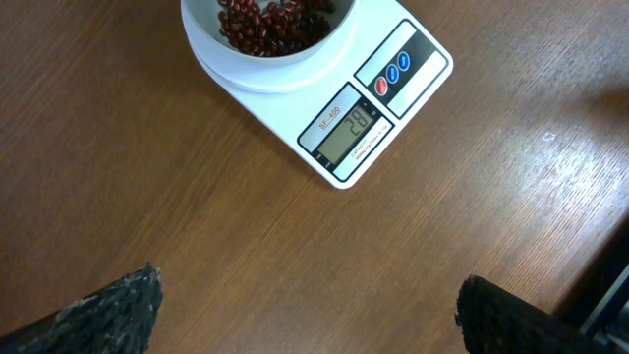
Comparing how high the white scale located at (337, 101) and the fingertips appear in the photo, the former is higher.
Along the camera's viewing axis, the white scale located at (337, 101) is 27.0 centimetres out.
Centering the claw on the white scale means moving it 1.9 centimetres right and 1.1 centimetres up.
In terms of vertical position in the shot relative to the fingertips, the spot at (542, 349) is further down.
